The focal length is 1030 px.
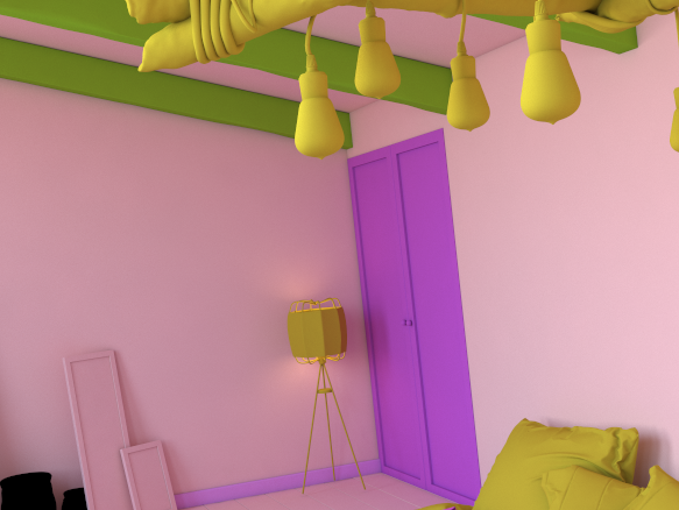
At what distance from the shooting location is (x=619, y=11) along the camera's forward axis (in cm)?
283

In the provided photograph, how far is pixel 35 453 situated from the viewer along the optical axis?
747cm

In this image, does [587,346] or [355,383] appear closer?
[587,346]

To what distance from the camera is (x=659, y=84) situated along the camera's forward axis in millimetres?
4926

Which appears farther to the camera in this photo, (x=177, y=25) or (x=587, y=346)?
(x=587, y=346)

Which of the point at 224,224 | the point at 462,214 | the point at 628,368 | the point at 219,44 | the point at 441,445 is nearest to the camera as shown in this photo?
the point at 219,44

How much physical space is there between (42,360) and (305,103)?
592cm

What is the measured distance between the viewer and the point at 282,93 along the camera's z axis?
798 cm

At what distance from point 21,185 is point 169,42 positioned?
18.6 ft

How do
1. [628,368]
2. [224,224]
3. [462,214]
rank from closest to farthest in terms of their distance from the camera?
1. [628,368]
2. [462,214]
3. [224,224]

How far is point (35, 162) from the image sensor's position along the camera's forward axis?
7542mm

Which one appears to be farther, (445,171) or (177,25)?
(445,171)

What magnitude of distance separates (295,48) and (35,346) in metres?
3.00

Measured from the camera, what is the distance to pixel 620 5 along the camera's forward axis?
2817 mm

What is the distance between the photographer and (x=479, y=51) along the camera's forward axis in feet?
20.7

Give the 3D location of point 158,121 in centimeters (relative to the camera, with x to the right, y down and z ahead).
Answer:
(-139, -103, 790)

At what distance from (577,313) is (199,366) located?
10.8 ft

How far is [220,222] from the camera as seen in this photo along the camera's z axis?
8.05 m

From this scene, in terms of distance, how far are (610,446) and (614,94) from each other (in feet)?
5.70

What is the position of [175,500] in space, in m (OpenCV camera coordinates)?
(-1.25, 1.87, 7.82)

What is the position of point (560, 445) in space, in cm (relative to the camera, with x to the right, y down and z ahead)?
(112, 97, 533)

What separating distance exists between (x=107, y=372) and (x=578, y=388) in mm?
3552

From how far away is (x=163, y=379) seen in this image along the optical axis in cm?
784
